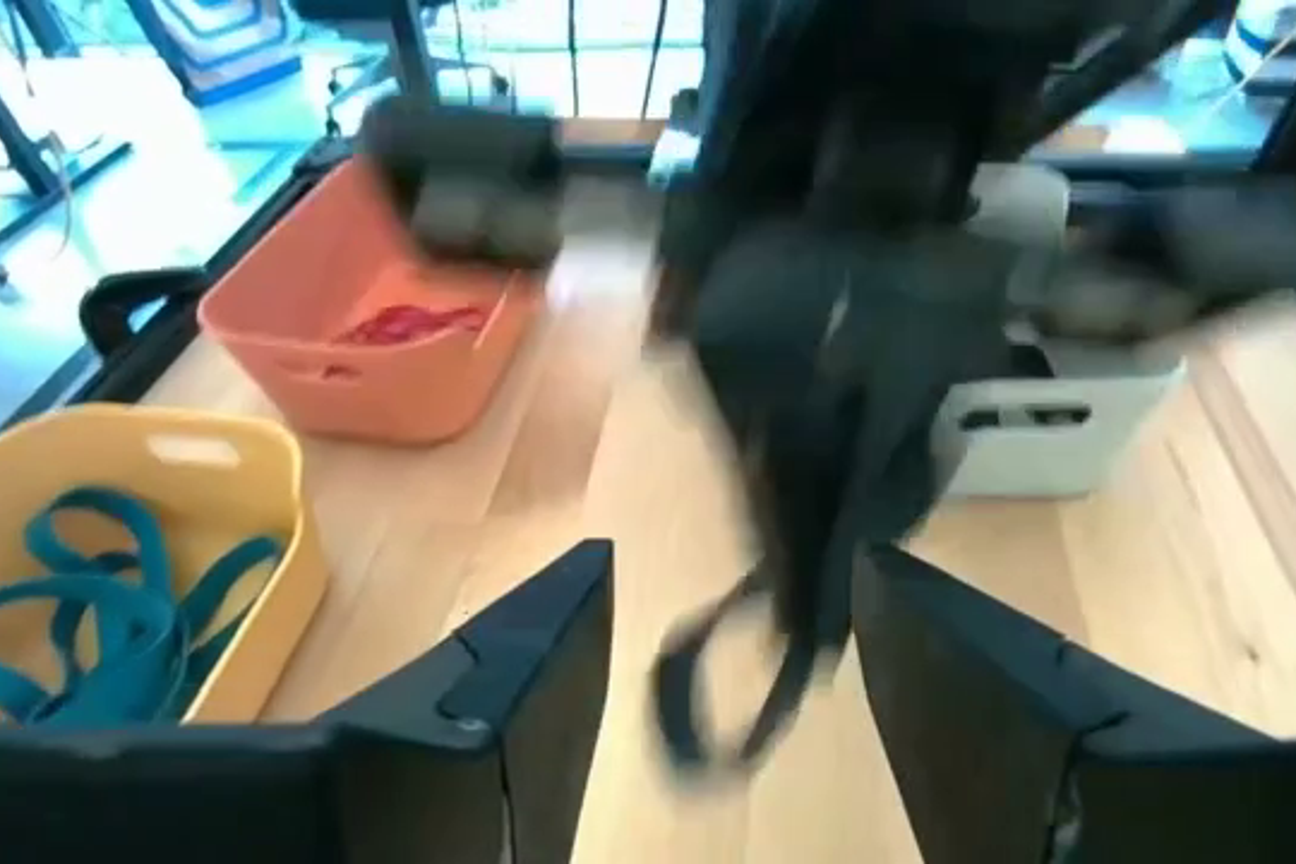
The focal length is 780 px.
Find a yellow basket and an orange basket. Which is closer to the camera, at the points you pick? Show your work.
Yellow basket: pixel (210, 466), depth ≈ 35.3 cm
Orange basket: pixel (337, 267), depth ≈ 50.0 cm
Comparison: 35.3 < 50.0
Answer: yellow basket
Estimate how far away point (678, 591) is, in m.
0.356
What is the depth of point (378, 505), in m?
0.401
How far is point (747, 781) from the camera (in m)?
0.295
